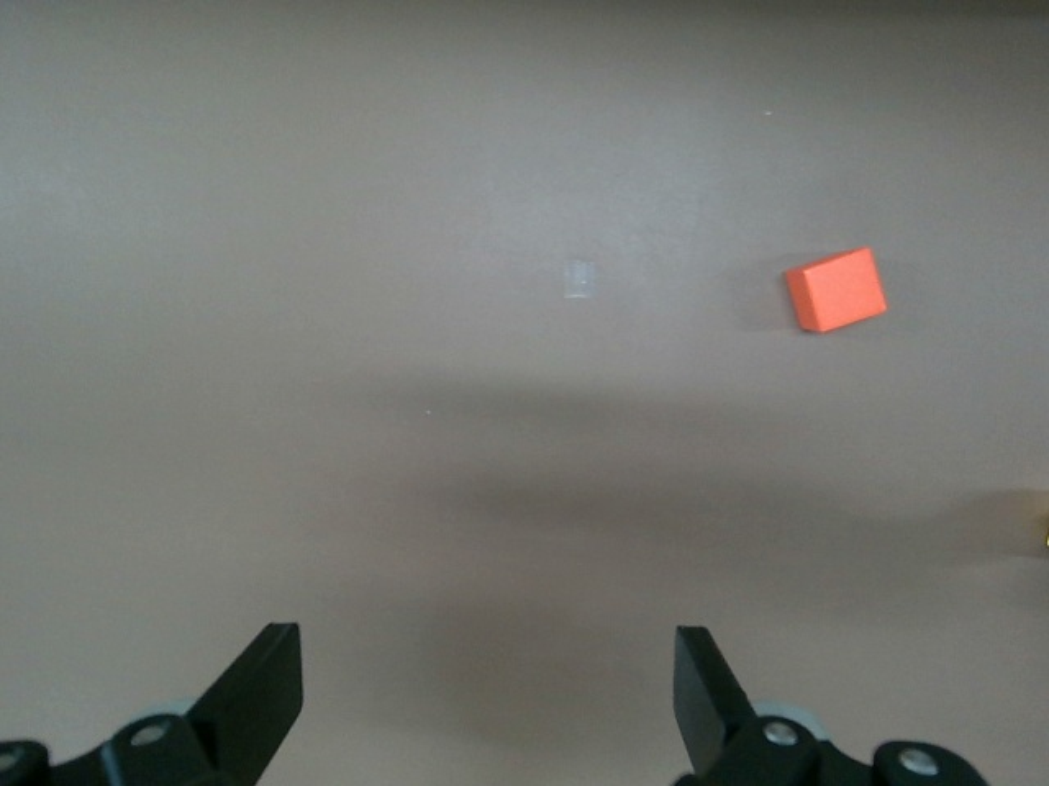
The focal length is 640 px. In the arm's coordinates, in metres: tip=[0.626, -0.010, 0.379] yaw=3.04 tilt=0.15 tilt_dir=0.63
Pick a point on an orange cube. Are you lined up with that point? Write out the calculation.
Orange cube: at (836, 290)
Spot straight below the gripper: (567, 388)
Offset right in the image ≈ 0.200 m
Offset up in the image ≈ 0.079 m
Image right, in the arm's axes = (cos(yaw), sin(yaw)) = (cos(3.04), sin(3.04)) = (-0.995, 0.101)
Image up, in the arm's axes = (-sin(yaw), cos(yaw)) = (-0.101, -0.995)
Move = offset right × image right + offset up × image up = 0.200 × (-0.995, 0.101) + 0.079 × (-0.101, -0.995) = (-0.207, -0.058) m
Goal = tip + move = (0.626, -0.010) + (-0.207, -0.058) = (0.419, -0.068) m
Distance to move = √((-0.207)² + (-0.058)²) = 0.215 m
Lined up (within 0.02 m)? 0.215 ≥ 0.02, so no
